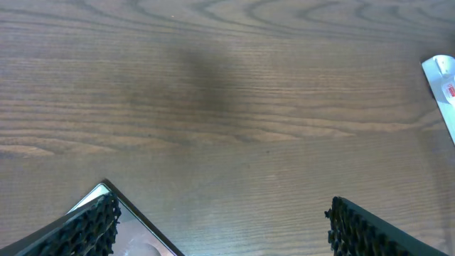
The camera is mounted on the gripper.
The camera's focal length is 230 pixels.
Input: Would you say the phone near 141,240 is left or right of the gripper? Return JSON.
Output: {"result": "left"}
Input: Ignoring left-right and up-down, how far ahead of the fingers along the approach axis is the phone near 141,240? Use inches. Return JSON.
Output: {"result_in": 4.6}
